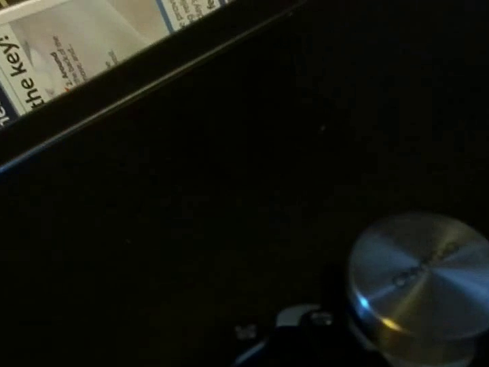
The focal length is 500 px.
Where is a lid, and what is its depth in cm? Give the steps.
Pixel: (428, 279)
Opposite edges: (352, 251), (479, 338)
Apparent size = √((479 − 352)² + (338 − 251)²) = 154 px
True size ≈ 4.0 cm
Distance = focal length × true size ÷ apparent size = 500 × 4.0 ÷ 154 = 13.0 cm
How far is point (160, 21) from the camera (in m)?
0.272
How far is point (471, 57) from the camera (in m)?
0.251
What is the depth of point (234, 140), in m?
0.247
